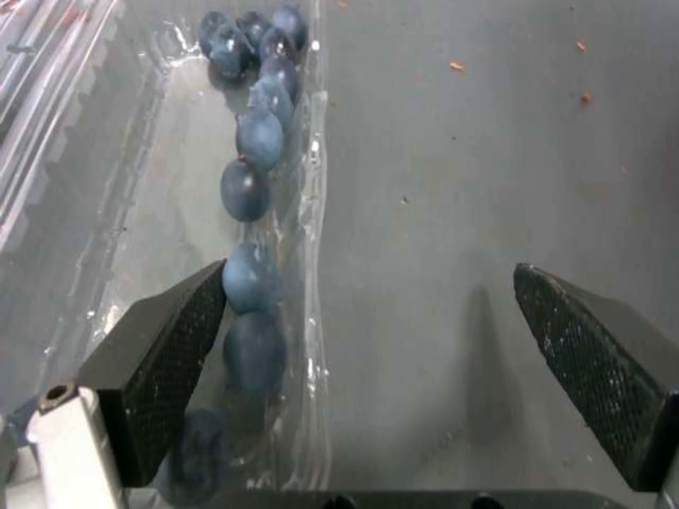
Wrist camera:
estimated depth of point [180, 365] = 3 in
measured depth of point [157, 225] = 6 in
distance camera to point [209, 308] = 4 in
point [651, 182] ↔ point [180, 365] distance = 9 in
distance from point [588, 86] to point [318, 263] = 7 in
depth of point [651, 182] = 7 in
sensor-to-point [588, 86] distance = 8 in
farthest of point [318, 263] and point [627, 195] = point [627, 195]
